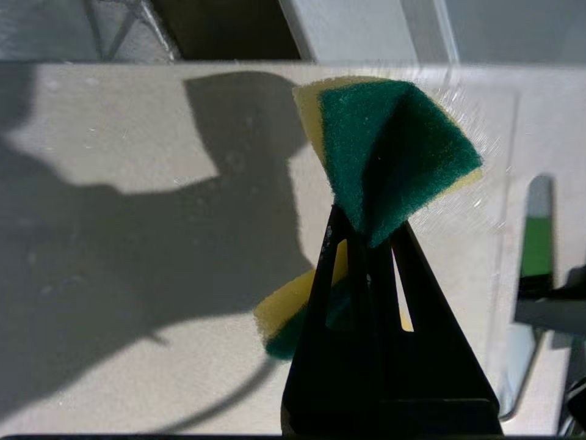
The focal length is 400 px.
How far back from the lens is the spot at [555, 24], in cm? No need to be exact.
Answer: About 37 cm.
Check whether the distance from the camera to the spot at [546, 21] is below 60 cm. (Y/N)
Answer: Y
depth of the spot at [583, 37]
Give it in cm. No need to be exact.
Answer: About 36 cm from the camera.
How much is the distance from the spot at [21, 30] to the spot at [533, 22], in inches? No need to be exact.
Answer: Straight line: 21 in.
